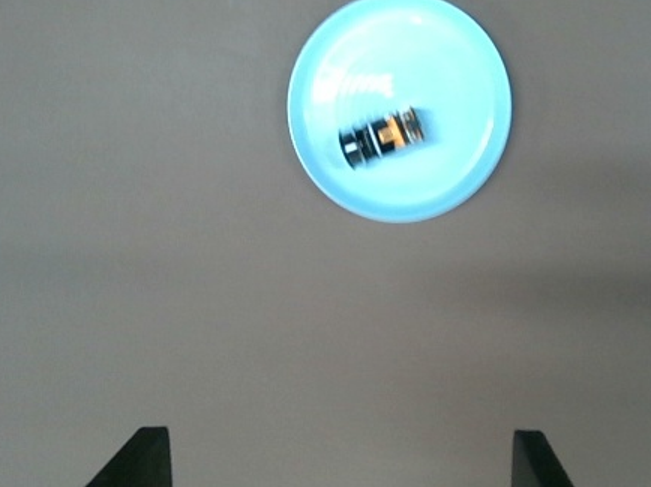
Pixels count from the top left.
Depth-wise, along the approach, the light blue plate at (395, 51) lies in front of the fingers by 33.4 centimetres.
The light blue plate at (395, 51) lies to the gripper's right.
